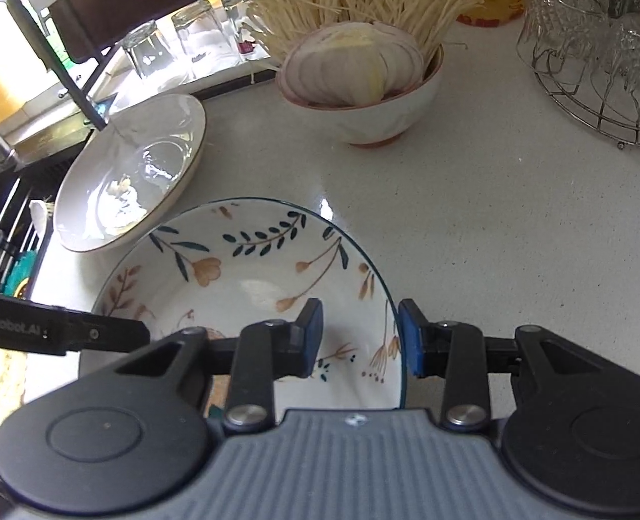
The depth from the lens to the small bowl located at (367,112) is 0.20 meters.
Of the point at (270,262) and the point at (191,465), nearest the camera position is the point at (191,465).
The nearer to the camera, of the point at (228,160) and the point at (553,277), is the point at (553,277).
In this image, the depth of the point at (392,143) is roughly 0.26 meters.
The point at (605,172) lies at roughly 0.20 meters from the camera.
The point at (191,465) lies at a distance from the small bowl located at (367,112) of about 0.20 meters.
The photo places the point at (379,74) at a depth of 0.19 meters.
